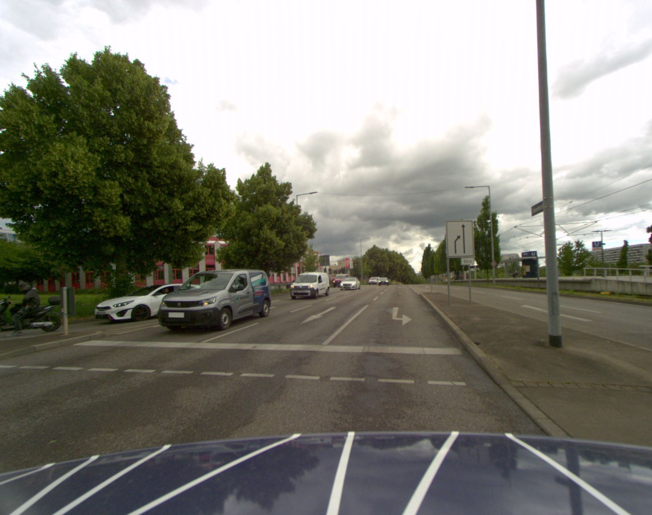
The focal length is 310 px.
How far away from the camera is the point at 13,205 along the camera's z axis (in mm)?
13901

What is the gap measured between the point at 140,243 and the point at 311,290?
9.47m

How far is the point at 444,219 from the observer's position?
12.9 m

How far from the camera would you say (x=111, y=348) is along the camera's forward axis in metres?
7.76

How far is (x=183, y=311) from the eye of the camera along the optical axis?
8.41 m

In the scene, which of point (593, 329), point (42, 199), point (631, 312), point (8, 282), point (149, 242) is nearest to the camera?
point (593, 329)

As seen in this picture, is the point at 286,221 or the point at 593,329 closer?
the point at 593,329

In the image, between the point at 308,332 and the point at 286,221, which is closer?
the point at 308,332

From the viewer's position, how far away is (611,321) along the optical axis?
9.11 meters

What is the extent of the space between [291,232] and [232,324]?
19.9 meters

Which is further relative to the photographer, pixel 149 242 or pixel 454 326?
pixel 149 242

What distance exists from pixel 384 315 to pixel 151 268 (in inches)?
528

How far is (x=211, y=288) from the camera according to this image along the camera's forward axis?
1093 cm

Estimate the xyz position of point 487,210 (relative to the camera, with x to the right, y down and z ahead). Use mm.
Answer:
(19191, -5496, 35136)

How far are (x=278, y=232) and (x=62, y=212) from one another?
1628 centimetres

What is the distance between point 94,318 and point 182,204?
6.24 meters

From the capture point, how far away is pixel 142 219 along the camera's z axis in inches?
631

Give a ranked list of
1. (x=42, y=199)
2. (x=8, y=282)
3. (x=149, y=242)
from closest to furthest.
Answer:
1. (x=42, y=199)
2. (x=149, y=242)
3. (x=8, y=282)

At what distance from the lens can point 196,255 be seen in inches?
739

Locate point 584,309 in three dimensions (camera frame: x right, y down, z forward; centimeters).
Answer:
(1106, 220, 1210)

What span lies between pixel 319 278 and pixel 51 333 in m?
14.0

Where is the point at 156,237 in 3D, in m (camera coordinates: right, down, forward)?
(-8.37, -0.96, 16.21)

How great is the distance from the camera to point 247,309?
1022 cm
